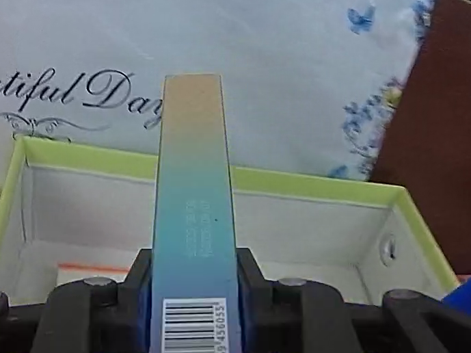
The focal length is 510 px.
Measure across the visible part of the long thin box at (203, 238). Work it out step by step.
Actual size: about 2.0 cm
Edge pixels: (152, 238), (235, 238)
Size in pixels = 235 - 152 = 83 px
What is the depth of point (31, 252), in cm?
34.3
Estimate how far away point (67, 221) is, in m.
0.346
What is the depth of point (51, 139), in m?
0.316
